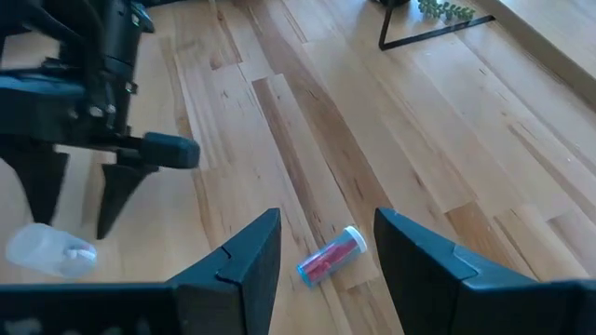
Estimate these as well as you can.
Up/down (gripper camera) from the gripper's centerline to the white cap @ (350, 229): down
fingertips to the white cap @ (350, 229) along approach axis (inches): 5.6
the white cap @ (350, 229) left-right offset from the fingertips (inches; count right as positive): 1.2
